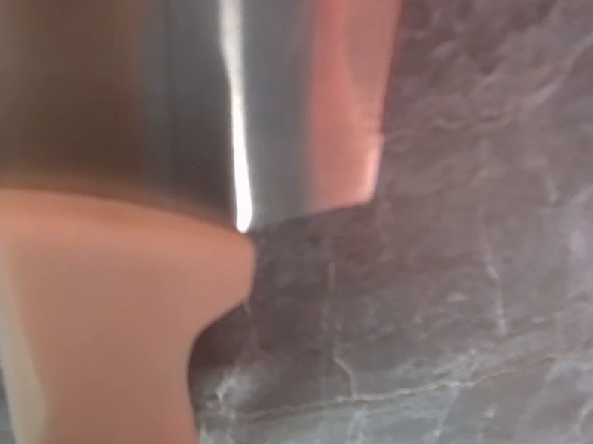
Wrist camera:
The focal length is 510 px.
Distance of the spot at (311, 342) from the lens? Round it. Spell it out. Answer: ten centimetres
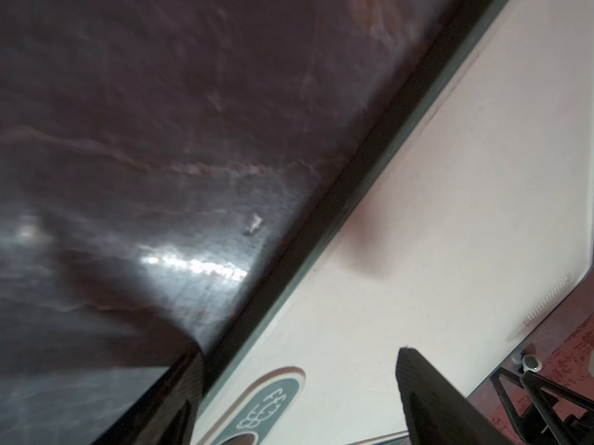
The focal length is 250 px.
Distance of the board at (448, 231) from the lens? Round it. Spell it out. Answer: twelve centimetres
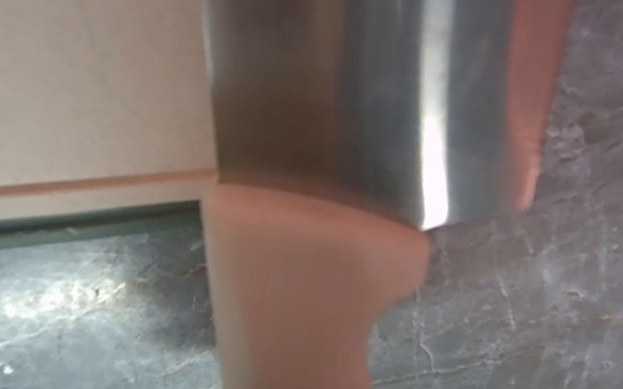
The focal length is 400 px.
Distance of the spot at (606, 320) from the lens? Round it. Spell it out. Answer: fourteen centimetres
